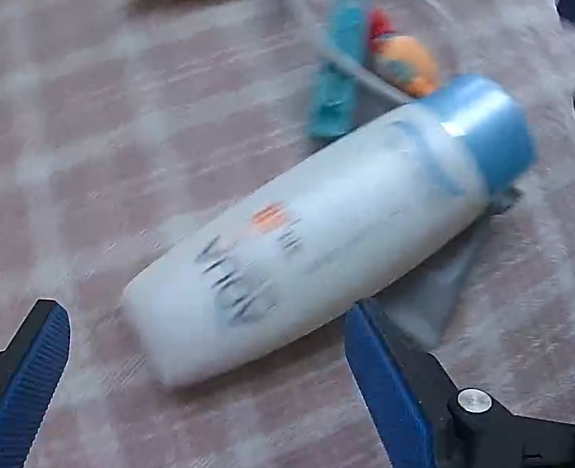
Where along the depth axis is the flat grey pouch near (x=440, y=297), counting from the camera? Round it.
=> 16 centimeters
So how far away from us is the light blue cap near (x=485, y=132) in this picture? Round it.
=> 14 centimeters
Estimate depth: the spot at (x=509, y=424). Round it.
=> 8 centimeters
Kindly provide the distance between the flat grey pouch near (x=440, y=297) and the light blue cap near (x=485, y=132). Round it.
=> 6 centimeters
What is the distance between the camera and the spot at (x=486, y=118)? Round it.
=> 14 centimeters
